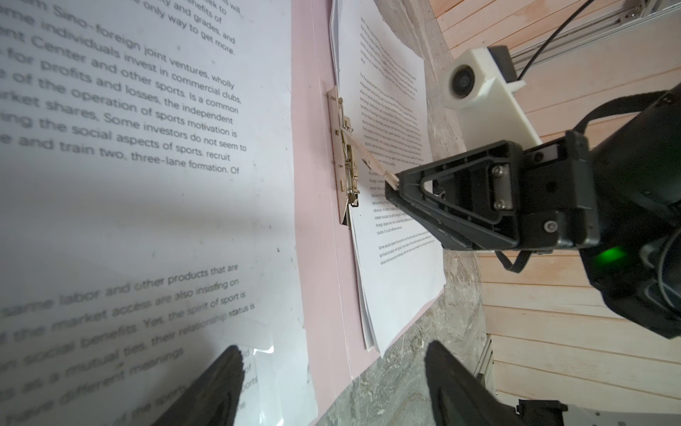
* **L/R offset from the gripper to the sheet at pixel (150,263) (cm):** 6.6 to the left
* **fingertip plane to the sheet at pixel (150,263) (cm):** 1.0
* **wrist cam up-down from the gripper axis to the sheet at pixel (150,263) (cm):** 3.5 up
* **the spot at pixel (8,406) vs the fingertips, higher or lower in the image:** lower
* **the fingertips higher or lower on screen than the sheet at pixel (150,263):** lower
